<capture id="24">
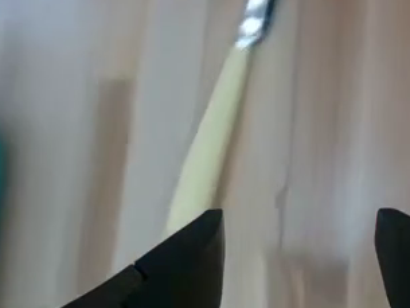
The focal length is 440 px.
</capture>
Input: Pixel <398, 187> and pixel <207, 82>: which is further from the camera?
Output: Pixel <207, 82>
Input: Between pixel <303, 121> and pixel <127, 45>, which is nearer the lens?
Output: Pixel <303, 121>
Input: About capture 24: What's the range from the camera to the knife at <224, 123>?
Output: 9.0 inches
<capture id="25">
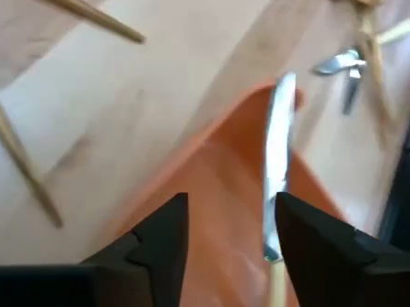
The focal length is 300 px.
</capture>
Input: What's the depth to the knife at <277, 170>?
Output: 4.4 inches
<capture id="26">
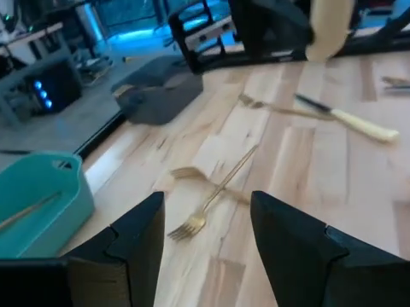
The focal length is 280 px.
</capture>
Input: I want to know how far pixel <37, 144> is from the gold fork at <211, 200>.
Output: 106.7 inches
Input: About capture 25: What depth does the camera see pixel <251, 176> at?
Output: 9.1 inches
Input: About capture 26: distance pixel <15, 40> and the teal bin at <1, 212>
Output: 129.6 inches
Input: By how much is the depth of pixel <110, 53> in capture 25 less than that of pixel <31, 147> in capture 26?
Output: 92.0 inches
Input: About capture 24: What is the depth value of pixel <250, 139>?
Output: 8.6 inches
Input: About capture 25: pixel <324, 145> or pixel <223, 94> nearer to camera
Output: Pixel <223, 94>
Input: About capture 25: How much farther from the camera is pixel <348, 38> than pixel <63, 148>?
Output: 6.4 inches
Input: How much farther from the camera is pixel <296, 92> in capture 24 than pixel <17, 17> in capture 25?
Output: 1.7 inches
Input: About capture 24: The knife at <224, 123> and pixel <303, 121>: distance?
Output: 1.7 inches
